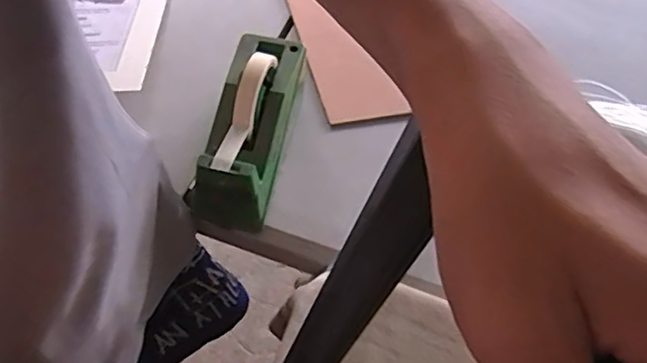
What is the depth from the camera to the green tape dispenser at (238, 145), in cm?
62.7
